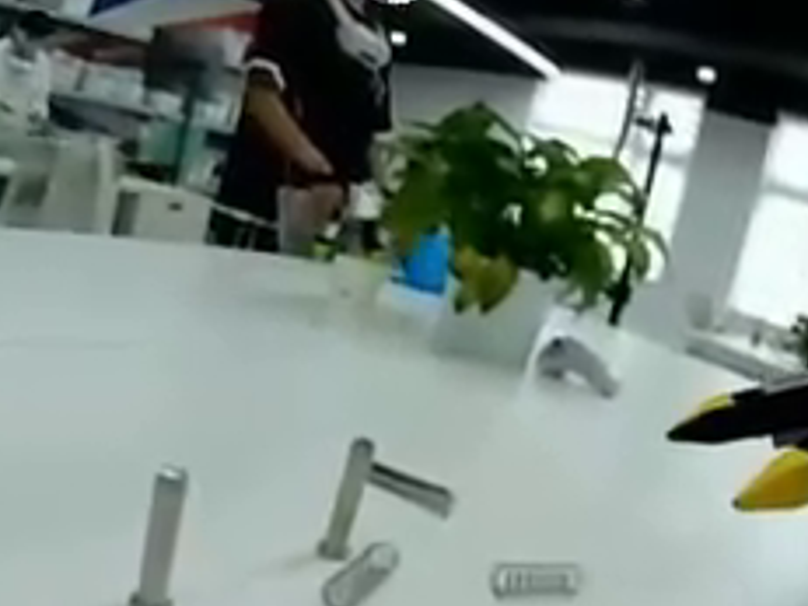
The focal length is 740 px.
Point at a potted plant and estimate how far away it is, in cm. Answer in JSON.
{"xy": [547, 218], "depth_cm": 85.1}
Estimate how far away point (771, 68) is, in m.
4.00
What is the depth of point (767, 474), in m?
0.33
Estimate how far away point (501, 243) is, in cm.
87.4
